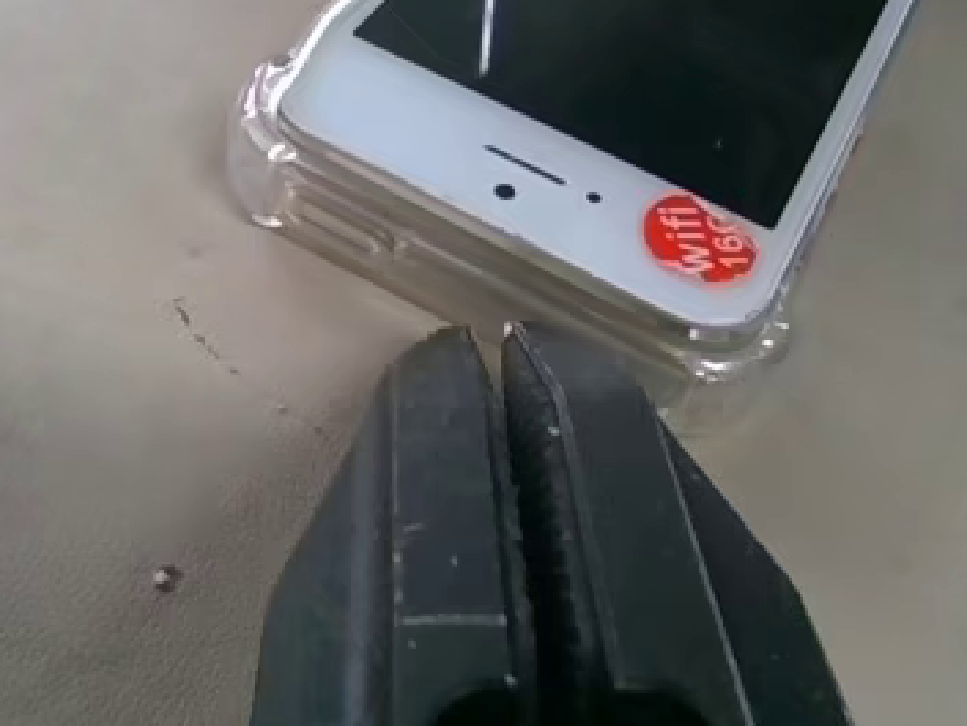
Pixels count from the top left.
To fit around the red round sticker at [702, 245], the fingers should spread 0.011 meters.
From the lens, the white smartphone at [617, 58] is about 0.121 meters away.
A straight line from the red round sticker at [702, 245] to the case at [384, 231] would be 0.031 meters long.
